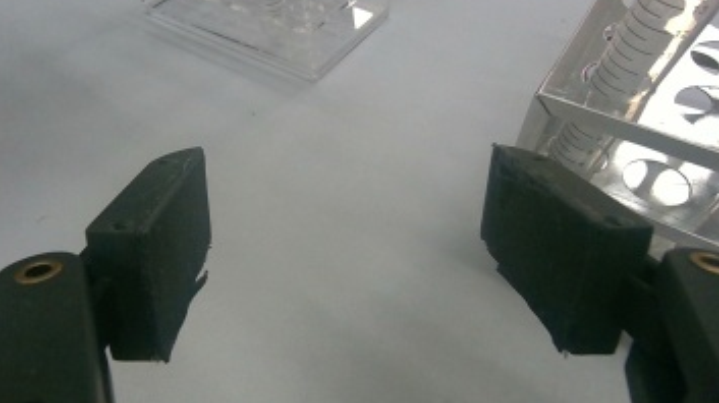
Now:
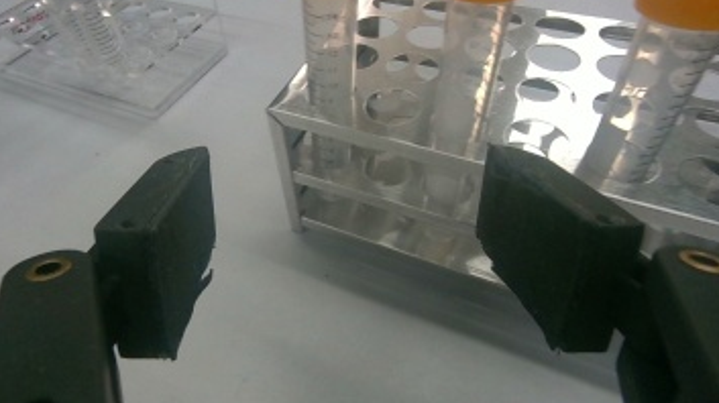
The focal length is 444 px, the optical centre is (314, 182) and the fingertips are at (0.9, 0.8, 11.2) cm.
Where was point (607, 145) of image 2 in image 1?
out of view
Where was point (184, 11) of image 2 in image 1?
out of view
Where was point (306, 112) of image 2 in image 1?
[584, 102]
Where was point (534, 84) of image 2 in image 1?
out of view
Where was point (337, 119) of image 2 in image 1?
[620, 112]
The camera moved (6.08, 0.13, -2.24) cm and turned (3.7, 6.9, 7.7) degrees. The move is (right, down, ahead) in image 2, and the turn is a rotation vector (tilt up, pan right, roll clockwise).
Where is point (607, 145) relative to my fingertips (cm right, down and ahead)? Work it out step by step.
Same point in image 1: out of view, so can't triangulate
Depth ≈ 12.0 cm
Right of the camera = (x - centre x) · depth / focal length = (607 - 314) · 12.0 / 444 = 7.9 cm
Down from the camera = (y - centre y) · depth / focal length = (145 - 182) · 12.0 / 444 = -1.0 cm
Offset = (right, down, depth) - fingertips = (7.9, -1.0, 12.0) - (0.9, 0.8, 11.2) = (7.0, -1.8, 0.8) cm
Is that point where the fingertips would close? no
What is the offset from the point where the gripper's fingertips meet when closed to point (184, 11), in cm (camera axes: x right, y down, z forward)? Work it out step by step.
Same point in image 1: out of view, so can't triangulate
Depth ≈ 29.8 cm
Right of the camera = (x - centre x) · depth / focal length = (184 - 314) · 29.8 / 444 = -8.7 cm
Down from the camera = (y - centre y) · depth / focal length = (11 - 182) · 29.8 / 444 = -11.5 cm
Offset = (right, down, depth) - fingertips = (-8.7, -11.5, 29.8) - (0.9, 0.8, 11.2) = (-9.6, -12.3, 18.6) cm
Is that point where the fingertips would close? no
